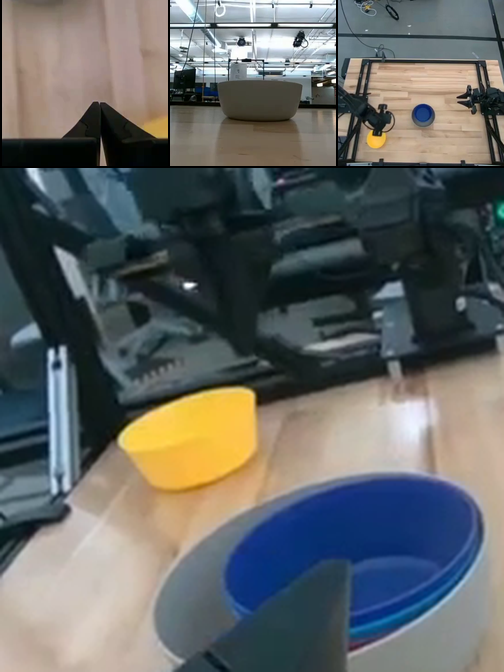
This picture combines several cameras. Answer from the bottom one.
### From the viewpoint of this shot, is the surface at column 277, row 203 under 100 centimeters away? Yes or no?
yes

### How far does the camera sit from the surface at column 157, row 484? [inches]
25.4 inches

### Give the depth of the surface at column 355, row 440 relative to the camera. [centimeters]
61.6 centimeters

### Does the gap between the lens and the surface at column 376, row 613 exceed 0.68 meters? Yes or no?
no

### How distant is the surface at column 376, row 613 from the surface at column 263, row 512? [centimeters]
13.4 centimeters

